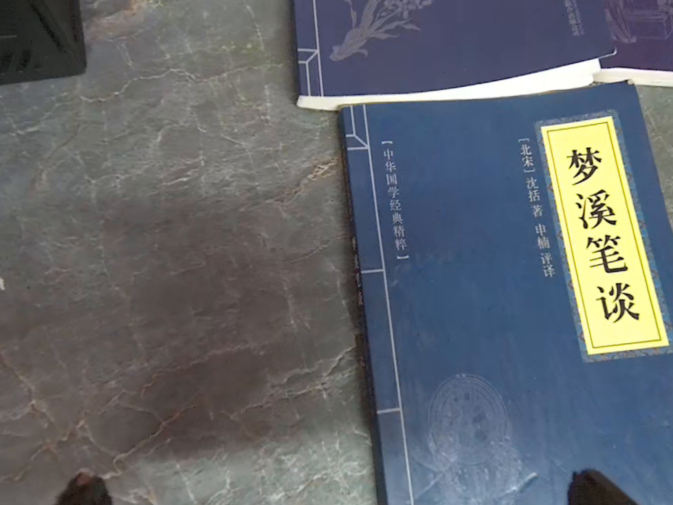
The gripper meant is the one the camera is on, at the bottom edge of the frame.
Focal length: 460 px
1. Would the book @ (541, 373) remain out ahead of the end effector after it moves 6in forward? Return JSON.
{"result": false}
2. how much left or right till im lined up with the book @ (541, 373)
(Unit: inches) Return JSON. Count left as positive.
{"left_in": -3.1}
